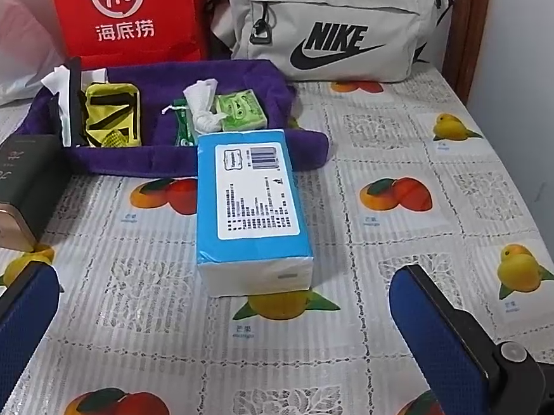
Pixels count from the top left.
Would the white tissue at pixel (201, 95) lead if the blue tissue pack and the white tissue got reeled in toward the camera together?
No.
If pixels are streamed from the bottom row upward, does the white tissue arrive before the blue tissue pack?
No.
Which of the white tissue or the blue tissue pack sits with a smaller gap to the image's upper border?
The white tissue.
